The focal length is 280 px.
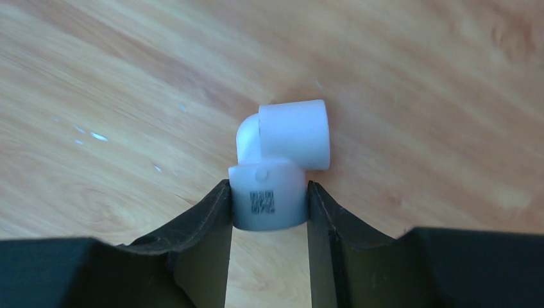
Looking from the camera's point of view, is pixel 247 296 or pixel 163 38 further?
pixel 247 296

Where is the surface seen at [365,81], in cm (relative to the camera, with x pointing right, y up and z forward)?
(5.0, 3.7, 14.1)

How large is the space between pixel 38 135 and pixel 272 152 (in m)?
0.143

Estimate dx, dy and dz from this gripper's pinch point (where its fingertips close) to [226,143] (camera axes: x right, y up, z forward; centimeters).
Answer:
(-1.8, 2.3, 0.6)

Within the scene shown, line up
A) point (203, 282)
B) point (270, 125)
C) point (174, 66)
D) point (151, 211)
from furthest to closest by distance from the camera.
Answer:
1. point (151, 211)
2. point (174, 66)
3. point (270, 125)
4. point (203, 282)

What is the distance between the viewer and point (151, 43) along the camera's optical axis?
141mm

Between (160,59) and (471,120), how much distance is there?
0.547 feet

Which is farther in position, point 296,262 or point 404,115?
point 296,262

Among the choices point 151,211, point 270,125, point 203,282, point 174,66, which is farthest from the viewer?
point 151,211

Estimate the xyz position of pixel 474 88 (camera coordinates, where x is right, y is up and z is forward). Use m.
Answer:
(0.105, 0.033, 0.139)

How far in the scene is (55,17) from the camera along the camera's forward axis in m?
0.140

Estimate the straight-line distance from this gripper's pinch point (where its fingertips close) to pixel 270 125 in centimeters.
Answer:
4.1

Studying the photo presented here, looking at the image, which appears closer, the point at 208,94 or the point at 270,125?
the point at 270,125

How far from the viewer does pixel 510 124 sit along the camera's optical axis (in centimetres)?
14.4

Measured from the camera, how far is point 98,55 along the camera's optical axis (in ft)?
0.474

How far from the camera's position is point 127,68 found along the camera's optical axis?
0.146 metres

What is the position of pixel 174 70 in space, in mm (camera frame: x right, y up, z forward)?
(-50, 43, 145)

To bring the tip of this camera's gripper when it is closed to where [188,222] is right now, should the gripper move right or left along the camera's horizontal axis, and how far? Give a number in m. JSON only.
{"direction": "left", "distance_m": 0.020}

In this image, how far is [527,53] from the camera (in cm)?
13.3

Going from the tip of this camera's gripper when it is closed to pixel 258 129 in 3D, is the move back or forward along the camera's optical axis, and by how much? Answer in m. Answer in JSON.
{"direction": "back", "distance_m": 0.026}

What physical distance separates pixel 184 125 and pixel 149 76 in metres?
0.031

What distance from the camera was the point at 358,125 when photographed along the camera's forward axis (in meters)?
0.148

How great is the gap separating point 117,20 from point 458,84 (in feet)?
0.579

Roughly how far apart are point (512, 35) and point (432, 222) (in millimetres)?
105

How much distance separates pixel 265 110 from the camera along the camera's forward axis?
0.127m

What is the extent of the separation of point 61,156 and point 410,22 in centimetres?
20.6

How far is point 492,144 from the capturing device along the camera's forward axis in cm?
14.7
